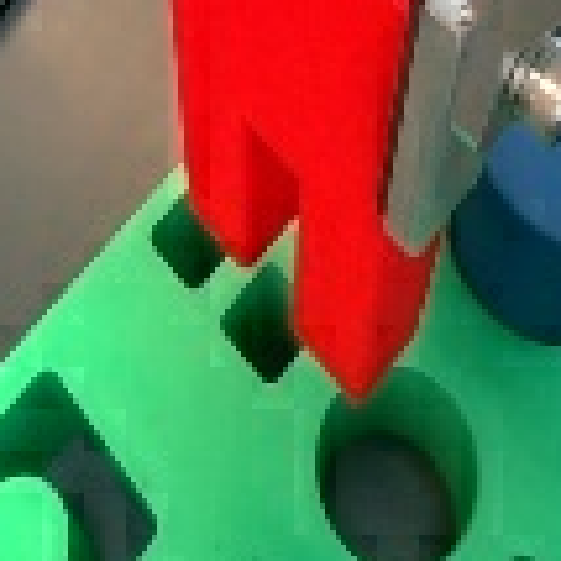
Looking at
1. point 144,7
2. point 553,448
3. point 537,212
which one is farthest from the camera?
point 144,7

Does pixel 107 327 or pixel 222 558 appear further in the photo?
pixel 107 327

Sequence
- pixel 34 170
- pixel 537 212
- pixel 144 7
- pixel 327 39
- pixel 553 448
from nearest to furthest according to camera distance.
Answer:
pixel 327 39
pixel 537 212
pixel 553 448
pixel 34 170
pixel 144 7

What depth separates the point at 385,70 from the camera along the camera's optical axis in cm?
12.8

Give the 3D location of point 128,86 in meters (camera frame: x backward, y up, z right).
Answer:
(-0.392, 0.071, -0.074)

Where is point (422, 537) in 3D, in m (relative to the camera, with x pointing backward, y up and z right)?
(-0.310, -0.071, 0.052)

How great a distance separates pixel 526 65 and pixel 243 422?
18.3cm

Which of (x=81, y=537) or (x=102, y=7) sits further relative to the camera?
(x=102, y=7)

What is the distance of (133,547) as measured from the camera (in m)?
0.31

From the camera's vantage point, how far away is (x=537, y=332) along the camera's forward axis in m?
0.28

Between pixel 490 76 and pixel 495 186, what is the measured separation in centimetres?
14.2

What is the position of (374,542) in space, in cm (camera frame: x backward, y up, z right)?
(-31.0, -7.2, 3.4)

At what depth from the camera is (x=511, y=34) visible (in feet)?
0.37

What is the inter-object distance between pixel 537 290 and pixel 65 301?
0.538 ft

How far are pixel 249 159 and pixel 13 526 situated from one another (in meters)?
0.14

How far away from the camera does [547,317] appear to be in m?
0.27

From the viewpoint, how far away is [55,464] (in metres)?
0.32

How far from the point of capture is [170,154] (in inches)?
14.88

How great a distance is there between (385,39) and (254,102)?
45 mm

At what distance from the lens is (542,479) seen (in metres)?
0.27

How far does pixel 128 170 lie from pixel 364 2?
0.27 meters

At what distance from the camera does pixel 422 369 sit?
0.934 feet

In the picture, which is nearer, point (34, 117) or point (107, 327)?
point (107, 327)
